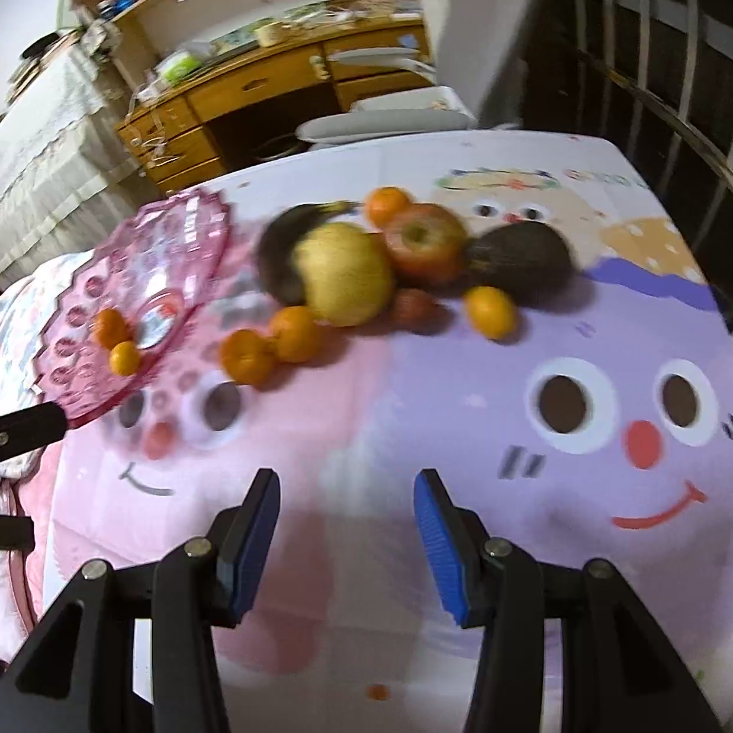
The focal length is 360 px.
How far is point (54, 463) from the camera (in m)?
0.312
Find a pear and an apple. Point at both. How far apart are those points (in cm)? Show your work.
Pear: at (346, 273), depth ≈ 22.3 cm
Apple: at (426, 238), depth ≈ 22.9 cm
Gap in the image plane ≈ 6.1 cm
Depth gap = 22.9 − 22.3 = 0.6 cm
Distance = √(gap in the image plane² + depth gap²) = √(6.1² + 0.6²) = 6.1 cm
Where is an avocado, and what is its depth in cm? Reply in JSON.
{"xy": [524, 260], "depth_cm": 20.4}
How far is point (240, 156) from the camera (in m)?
1.250
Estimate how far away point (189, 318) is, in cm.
23.0
